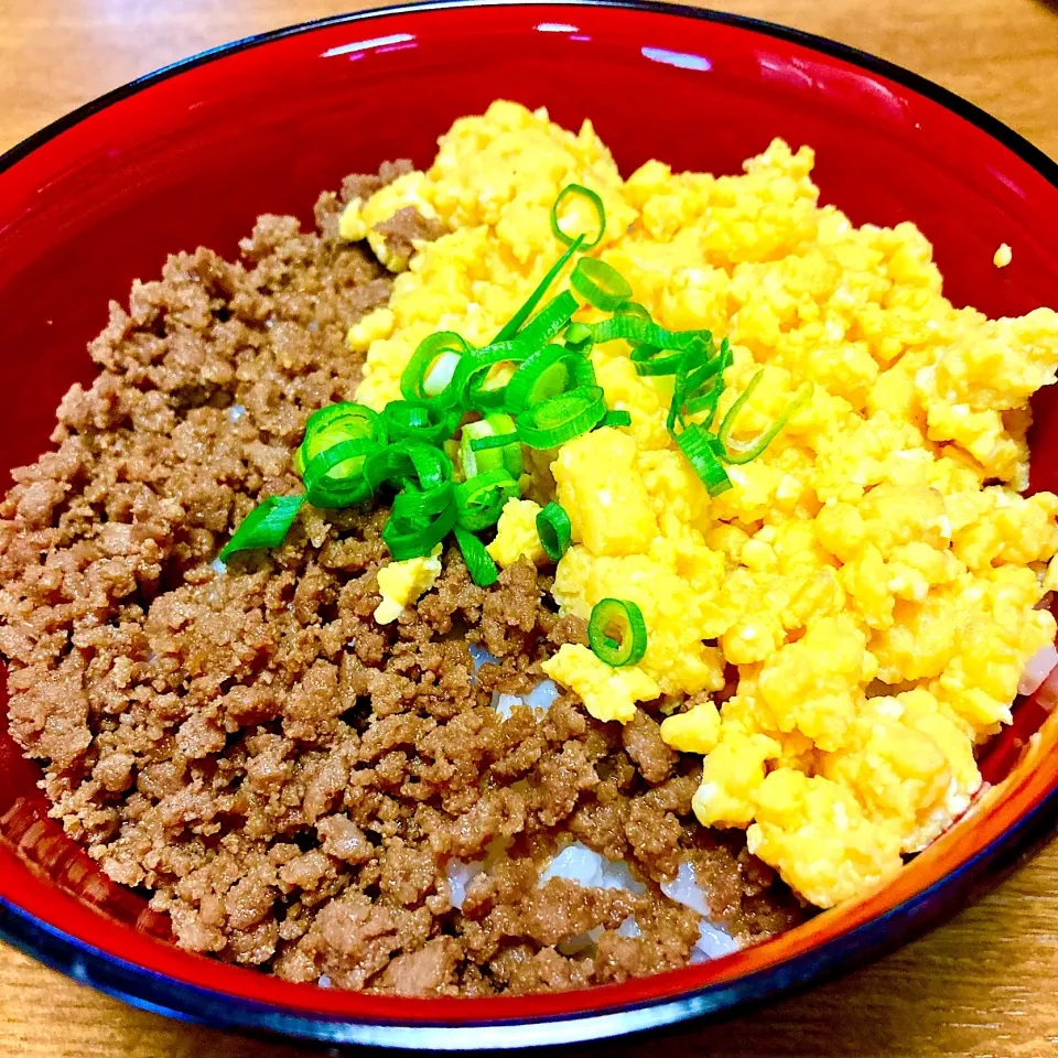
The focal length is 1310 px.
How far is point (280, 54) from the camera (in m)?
0.21
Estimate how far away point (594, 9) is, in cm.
21.3
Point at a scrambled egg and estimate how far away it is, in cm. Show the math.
Position in the image: (601, 682)
Edge pixels: (548, 658), (648, 701)
Size in the image = sqrt((648 - 548)^2 + (701 - 658)^2) = 109 px
Actual size: about 1.4 cm
Depth = focal length * actual size / size in the image = 1310 * 1.4 / 109 = 16.8 cm
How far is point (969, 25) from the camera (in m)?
0.25
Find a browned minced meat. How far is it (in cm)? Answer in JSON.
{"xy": [408, 230], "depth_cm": 20.4}
